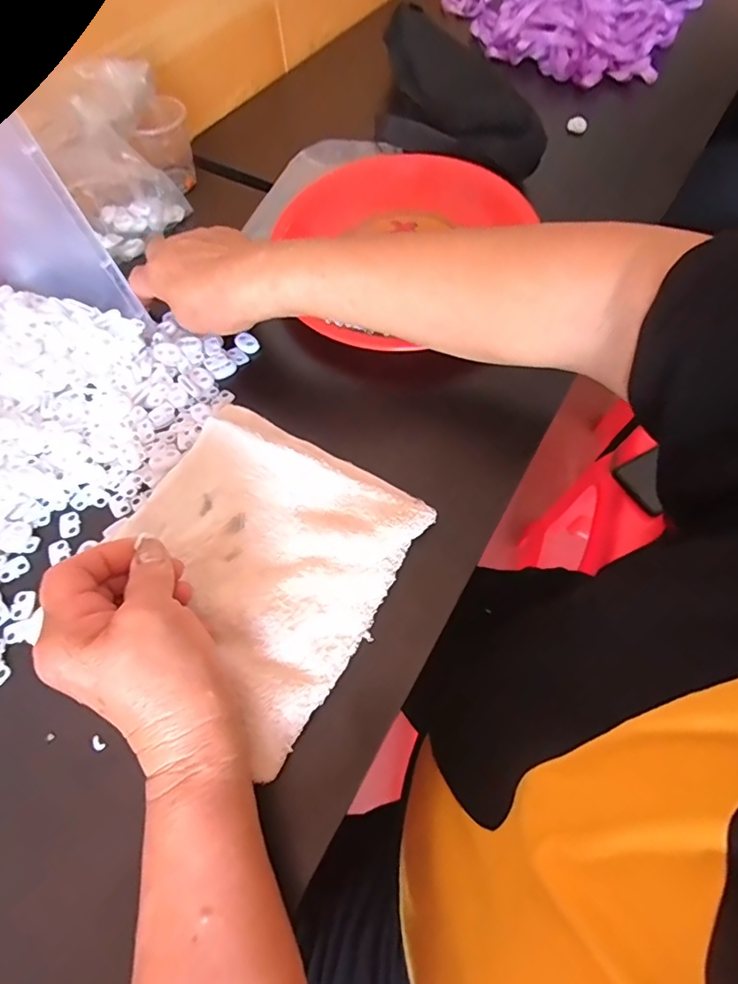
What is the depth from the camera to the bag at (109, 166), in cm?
47.7
